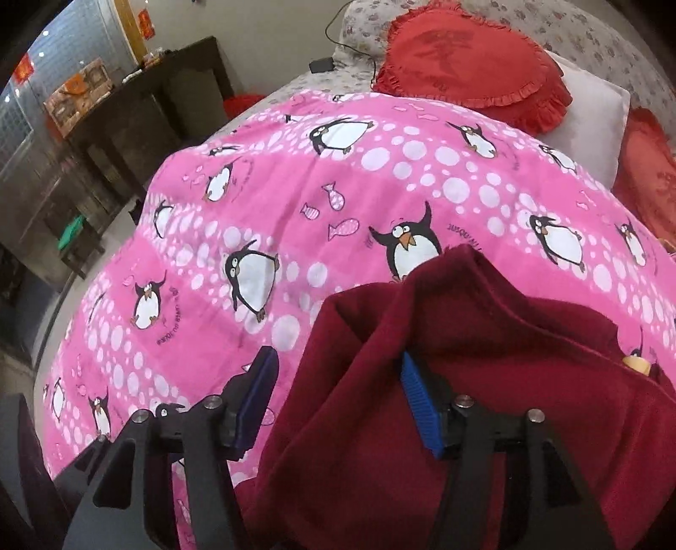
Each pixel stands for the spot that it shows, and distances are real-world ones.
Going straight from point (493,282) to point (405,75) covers 0.513 metres.
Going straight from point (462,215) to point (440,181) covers 0.030 metres.
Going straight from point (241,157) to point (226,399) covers 0.225 metres.
